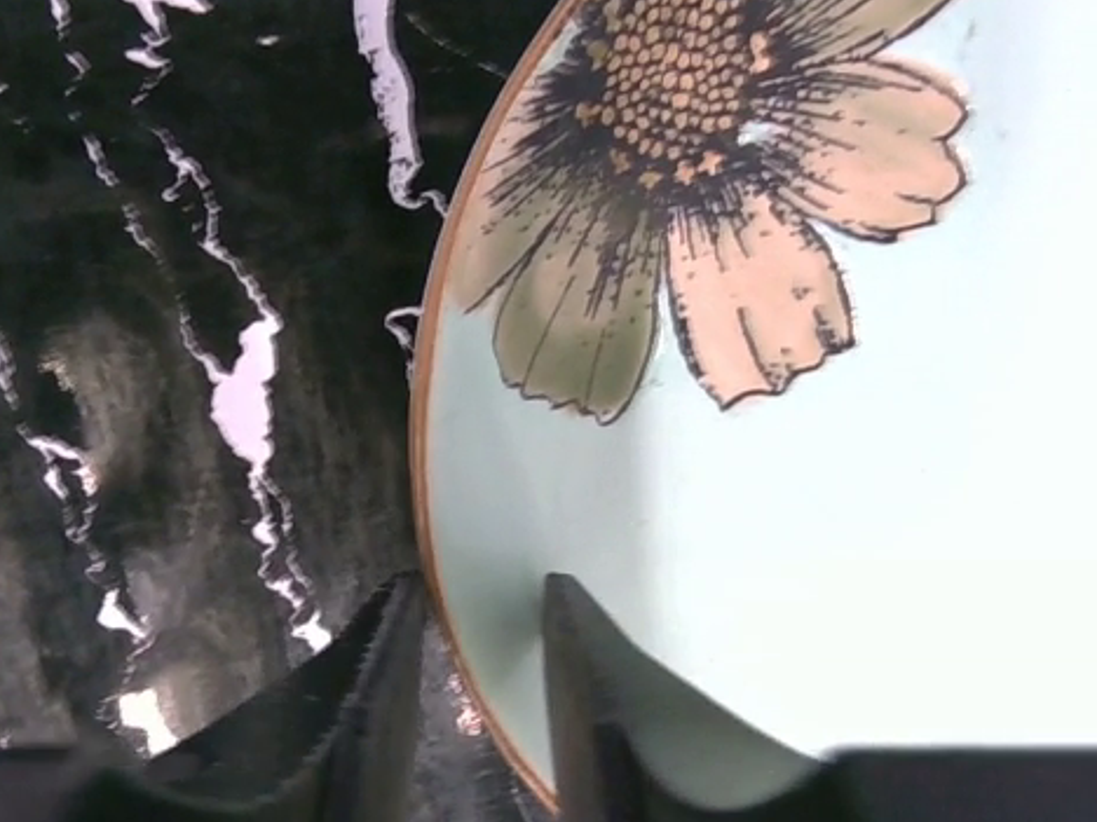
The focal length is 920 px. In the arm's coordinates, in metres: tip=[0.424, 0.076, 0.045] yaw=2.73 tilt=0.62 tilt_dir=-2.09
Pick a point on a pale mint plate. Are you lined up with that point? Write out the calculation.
Pale mint plate: at (826, 312)
Going straight down, the gripper lands at: (475, 576)
Error right in the image ≈ 0.063 m
Error up in the image ≈ 0.043 m
Image right, in the arm's axes = (cos(yaw), sin(yaw)) = (cos(2.73), sin(2.73)) = (-0.916, 0.400)
Image up, in the arm's axes = (-sin(yaw), cos(yaw)) = (-0.400, -0.916)
Move = error right × image right + error up × image up = 0.063 × (-0.916, 0.400) + 0.043 × (-0.400, -0.916) = (-0.075, -0.014) m
New position = tip + move = (0.424, 0.076) + (-0.075, -0.014) = (0.349, 0.062) m
Distance to move = √((-0.075)² + (-0.014)²) = 0.076 m
Lined up (within 0.02 m)? 0.076 ≥ 0.02, so no
